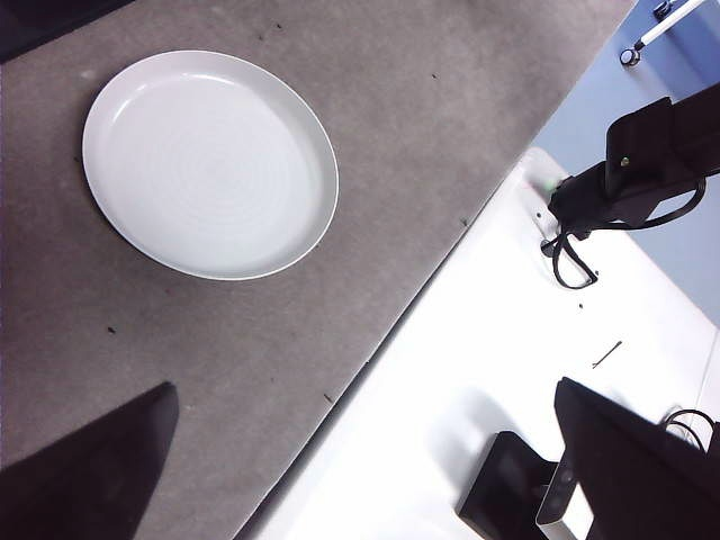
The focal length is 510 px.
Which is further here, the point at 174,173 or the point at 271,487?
the point at 174,173

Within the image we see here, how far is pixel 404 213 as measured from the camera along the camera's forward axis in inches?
18.59

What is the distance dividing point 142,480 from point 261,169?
0.335 meters

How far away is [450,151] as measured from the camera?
52.0 cm

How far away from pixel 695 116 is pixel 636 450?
40.2 centimetres

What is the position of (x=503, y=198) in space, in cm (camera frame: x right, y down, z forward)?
(14.1, -7.5, 53.3)

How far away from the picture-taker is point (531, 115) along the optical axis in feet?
1.943

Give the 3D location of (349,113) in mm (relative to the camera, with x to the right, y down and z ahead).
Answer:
(-18, -147, 476)

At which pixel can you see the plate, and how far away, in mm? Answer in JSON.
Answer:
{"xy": [113, 100], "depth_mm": 367}

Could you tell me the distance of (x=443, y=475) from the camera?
41.6 cm

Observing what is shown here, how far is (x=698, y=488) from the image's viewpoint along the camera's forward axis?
0.247ft

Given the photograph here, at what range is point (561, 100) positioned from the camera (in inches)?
24.62

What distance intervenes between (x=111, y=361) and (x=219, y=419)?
0.080 metres

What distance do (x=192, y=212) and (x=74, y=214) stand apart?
0.248 feet

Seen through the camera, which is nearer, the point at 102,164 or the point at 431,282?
the point at 102,164

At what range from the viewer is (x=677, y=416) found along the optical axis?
0.561 meters

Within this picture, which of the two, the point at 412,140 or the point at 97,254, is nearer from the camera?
the point at 97,254

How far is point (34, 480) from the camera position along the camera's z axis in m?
0.080
